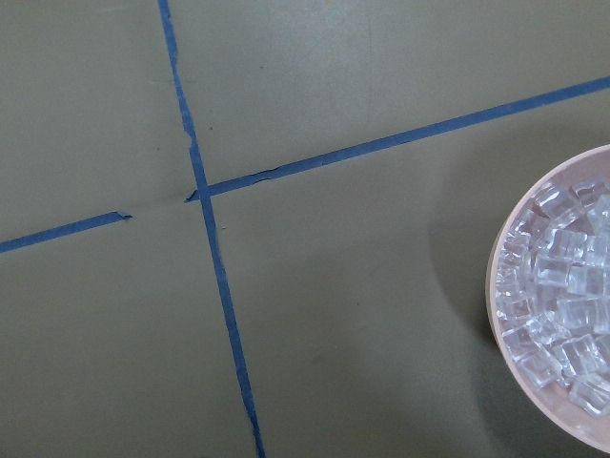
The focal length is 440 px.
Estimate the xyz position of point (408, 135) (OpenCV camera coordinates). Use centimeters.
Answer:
(9.2, -8.2, 39.5)

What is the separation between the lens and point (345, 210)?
0.396 m

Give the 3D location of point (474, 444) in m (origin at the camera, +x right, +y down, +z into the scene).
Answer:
(0.140, 0.181, 0.368)

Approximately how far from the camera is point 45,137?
0.435m

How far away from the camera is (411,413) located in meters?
0.376

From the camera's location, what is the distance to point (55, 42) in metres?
0.442

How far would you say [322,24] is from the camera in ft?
1.351

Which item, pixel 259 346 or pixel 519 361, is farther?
pixel 259 346

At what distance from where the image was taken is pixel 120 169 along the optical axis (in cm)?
42.3

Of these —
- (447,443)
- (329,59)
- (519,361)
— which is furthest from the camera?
(329,59)

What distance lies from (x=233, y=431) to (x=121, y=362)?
12.2cm

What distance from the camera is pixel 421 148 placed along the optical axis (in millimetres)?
393

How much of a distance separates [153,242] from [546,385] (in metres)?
0.344

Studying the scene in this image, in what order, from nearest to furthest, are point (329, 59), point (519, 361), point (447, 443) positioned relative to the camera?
1. point (519, 361)
2. point (447, 443)
3. point (329, 59)

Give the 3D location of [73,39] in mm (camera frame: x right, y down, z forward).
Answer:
(-232, -188, 440)

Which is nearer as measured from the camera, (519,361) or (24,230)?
(519,361)

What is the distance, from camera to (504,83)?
1.275 ft

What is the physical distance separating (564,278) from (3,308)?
0.496 metres

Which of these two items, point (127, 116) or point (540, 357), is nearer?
point (540, 357)

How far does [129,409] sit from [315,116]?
319 millimetres

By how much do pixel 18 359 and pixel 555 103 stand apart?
546mm

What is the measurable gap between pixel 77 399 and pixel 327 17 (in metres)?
0.426

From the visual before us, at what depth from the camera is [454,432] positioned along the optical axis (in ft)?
1.215
